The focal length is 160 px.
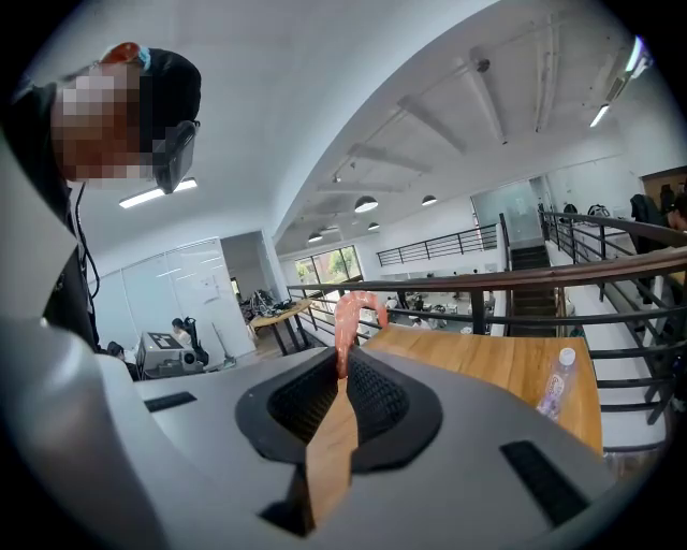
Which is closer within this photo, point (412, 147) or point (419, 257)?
point (412, 147)

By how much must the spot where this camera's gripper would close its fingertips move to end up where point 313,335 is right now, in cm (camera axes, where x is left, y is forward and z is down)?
(49.2, 239.1, 98.3)

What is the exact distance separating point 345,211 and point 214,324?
5.540 meters

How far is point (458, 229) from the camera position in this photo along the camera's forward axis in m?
4.650

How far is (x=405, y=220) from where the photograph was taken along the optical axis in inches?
246.32

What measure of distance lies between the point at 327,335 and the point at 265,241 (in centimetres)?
207.1

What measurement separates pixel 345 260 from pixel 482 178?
6.066 meters

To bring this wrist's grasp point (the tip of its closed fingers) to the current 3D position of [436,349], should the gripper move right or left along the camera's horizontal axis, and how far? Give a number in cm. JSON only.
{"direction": "right", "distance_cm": 39.0}

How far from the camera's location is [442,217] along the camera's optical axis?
5000 millimetres

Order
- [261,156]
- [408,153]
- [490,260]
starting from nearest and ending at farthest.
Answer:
[261,156], [408,153], [490,260]

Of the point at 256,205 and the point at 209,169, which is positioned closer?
the point at 209,169

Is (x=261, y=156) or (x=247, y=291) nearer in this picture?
(x=261, y=156)

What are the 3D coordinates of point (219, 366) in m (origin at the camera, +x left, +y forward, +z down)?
(2.157, 2.143, 1.640)

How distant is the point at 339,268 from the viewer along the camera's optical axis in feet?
23.939

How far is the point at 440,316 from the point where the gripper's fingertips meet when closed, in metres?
0.893

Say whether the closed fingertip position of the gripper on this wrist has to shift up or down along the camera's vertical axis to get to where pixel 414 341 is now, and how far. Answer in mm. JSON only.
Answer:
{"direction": "down", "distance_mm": 276}

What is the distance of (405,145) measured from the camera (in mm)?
3079

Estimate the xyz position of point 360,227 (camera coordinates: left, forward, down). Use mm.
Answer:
(-631, 6525, -1837)

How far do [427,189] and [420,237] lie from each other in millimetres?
1826

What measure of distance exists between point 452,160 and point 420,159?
1.218 m

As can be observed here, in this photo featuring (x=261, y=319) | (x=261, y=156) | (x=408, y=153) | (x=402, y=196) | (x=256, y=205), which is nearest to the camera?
(x=261, y=319)

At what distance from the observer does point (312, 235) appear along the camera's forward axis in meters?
5.024

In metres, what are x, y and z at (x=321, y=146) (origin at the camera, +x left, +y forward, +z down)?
(0.179, 1.061, -0.963)

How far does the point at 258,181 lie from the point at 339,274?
5.137m

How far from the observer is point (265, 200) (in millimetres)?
2896

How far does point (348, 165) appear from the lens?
342.4 centimetres

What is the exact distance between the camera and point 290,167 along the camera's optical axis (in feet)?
5.422
